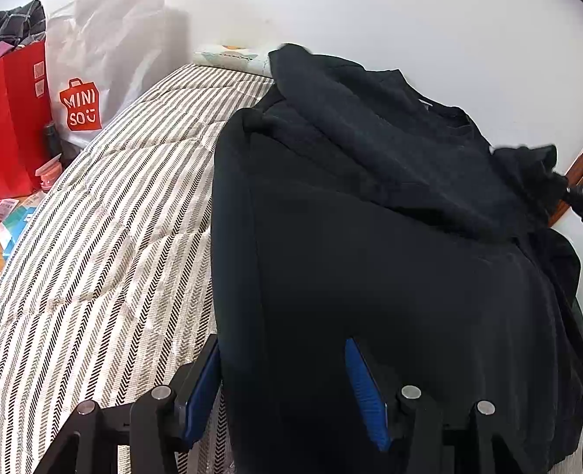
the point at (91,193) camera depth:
14.8 cm
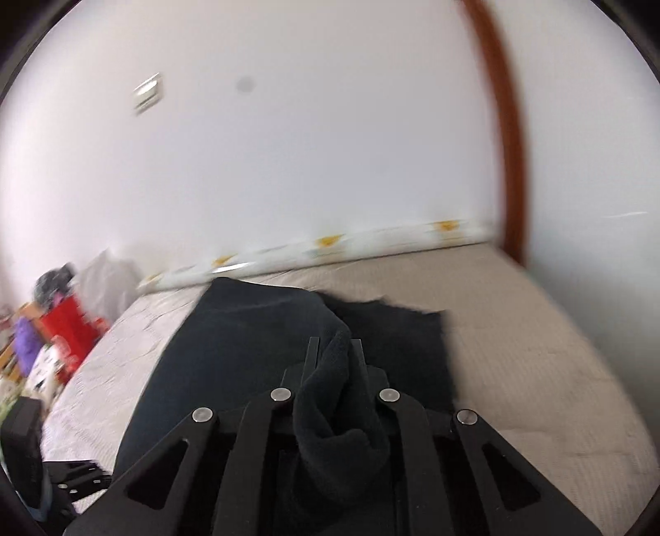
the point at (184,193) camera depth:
49.1 cm
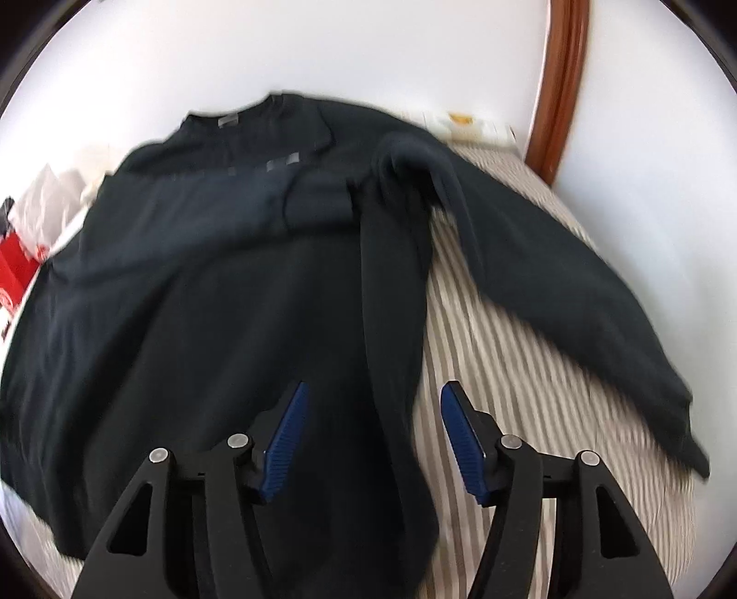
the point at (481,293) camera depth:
19.4 cm
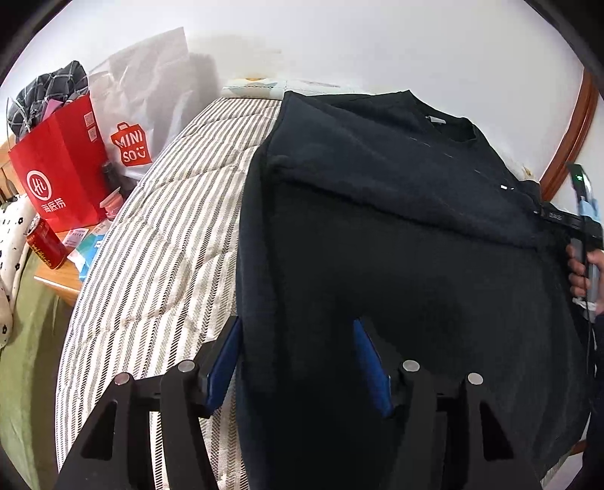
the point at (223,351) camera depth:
8.7 cm
